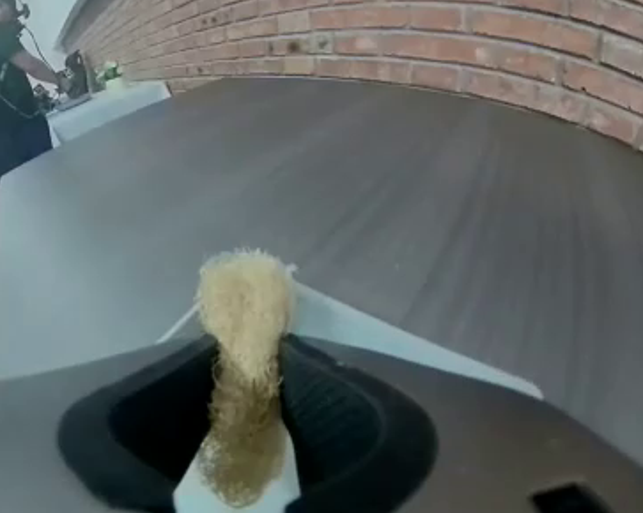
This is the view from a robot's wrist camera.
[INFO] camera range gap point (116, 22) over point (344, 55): 34.8 cm
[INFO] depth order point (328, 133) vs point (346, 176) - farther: Point (328, 133)
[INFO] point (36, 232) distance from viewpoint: 22.0 cm
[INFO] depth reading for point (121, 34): 94.7 cm
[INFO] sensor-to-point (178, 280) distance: 19.0 cm
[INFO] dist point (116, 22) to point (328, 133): 176.6 cm
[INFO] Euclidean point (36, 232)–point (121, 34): 167.7 cm
